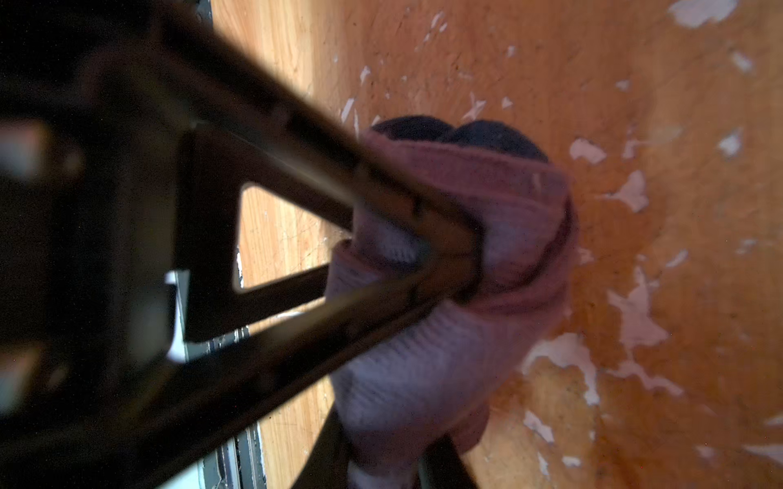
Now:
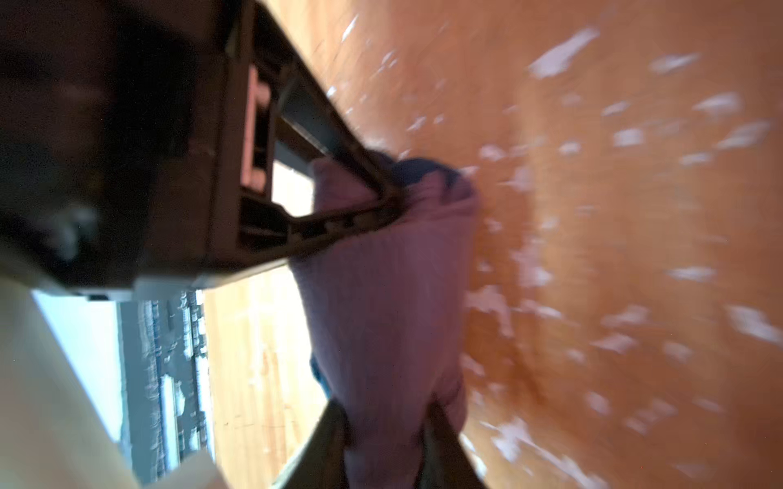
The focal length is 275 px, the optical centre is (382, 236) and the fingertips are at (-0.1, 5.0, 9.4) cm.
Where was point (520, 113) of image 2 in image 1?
[637, 90]
